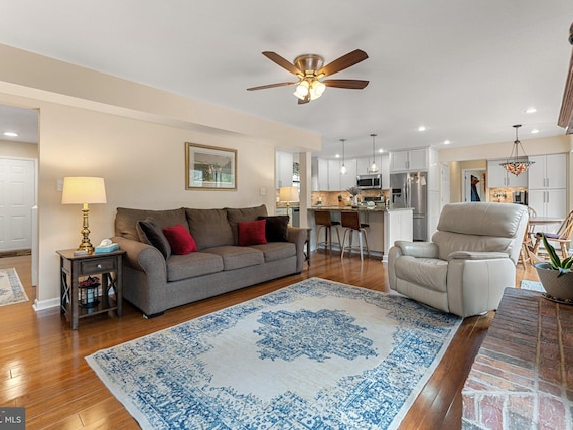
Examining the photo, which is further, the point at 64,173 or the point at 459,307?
the point at 64,173

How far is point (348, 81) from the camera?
2.61 meters

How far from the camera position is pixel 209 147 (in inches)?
172

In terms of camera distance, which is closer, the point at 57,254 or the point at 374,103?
the point at 57,254

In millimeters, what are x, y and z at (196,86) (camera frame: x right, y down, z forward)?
(-981, -1408, 3204)

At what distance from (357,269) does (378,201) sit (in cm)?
408

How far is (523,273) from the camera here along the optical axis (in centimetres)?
419

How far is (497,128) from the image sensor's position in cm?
526

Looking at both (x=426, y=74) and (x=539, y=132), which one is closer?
(x=426, y=74)

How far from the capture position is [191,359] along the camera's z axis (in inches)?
79.3

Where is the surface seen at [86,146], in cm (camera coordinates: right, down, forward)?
(-220, -75, 318)

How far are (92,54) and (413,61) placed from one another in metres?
2.85

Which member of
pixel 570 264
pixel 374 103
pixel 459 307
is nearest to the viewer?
pixel 570 264

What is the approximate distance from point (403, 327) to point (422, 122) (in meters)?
3.56

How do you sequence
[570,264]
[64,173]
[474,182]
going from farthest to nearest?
[474,182] > [64,173] > [570,264]

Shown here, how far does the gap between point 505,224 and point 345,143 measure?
3994 millimetres

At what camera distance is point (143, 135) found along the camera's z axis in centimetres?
367

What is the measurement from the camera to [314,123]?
4804 mm

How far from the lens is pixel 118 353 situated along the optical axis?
207cm

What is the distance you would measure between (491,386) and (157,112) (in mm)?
3552

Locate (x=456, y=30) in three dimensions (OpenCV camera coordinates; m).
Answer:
(1.28, -1.38, 2.26)

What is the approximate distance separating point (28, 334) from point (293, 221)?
5.30 metres

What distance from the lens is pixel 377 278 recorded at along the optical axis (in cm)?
406
